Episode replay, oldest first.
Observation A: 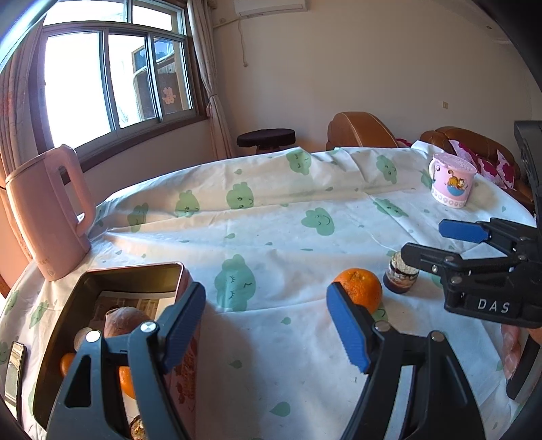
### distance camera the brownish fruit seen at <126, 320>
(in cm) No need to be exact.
About 12 centimetres

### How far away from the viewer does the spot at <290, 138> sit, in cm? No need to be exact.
About 184 centimetres

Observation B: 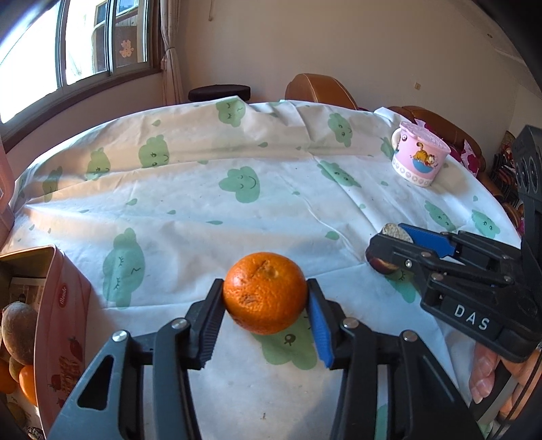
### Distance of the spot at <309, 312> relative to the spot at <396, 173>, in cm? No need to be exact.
About 30 centimetres

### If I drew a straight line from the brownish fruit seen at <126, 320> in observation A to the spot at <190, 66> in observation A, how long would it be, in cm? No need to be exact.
About 240 centimetres

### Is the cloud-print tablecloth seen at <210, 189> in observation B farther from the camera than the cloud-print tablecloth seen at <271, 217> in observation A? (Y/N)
N

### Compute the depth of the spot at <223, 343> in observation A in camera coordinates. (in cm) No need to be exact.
About 15 centimetres

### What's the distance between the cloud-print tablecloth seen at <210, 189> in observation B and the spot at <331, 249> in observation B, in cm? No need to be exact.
About 13 centimetres

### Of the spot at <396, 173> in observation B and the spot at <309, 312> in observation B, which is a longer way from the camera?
The spot at <396, 173> in observation B

